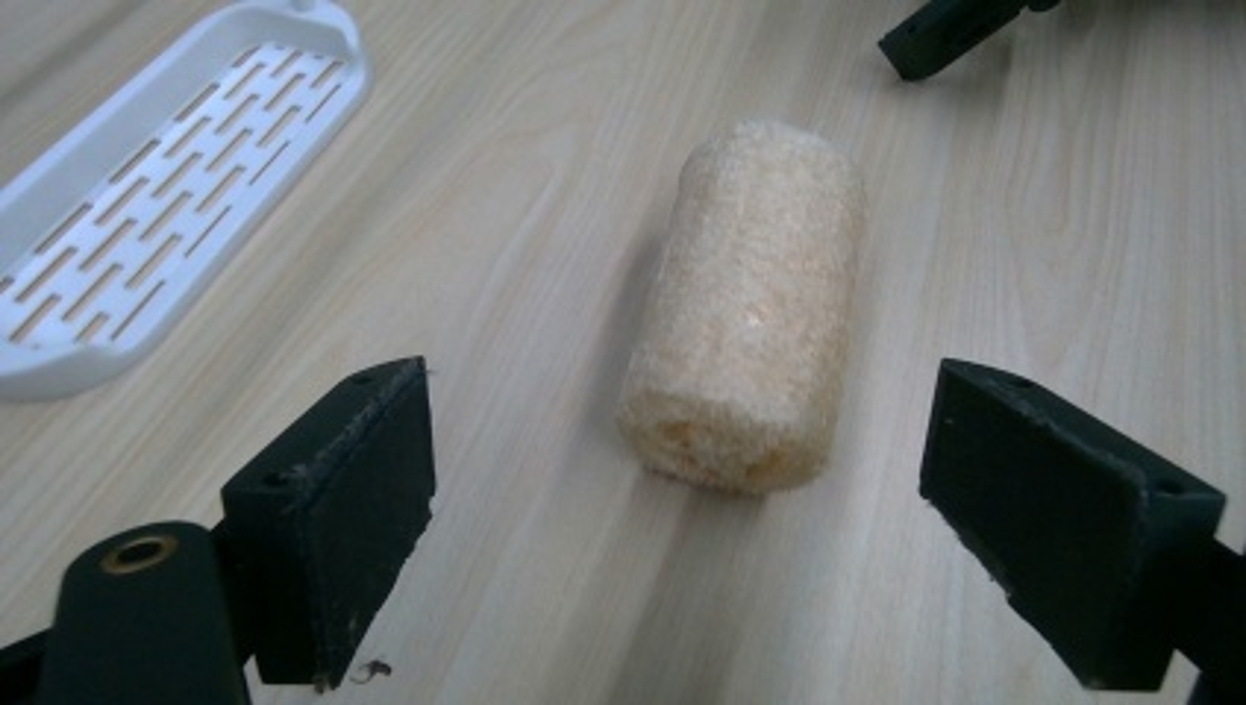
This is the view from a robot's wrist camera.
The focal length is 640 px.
I need to know whether the tan loofah sponge is too wide for fingers that open to 2 centimeters. Is it?

yes

i need to know: does the tan loofah sponge go farther from the camera or closer to the camera when it's moved to the white slotted tray at pixel (145, 198)?

farther

Seen from the wrist camera, is moving the tan loofah sponge toward the white slotted tray at pixel (145, 198) a move to the right or to the left?

left

Which direction in the image, down or up, should the white slotted tray at pixel (145, 198) be moved toward the tan loofah sponge?

down

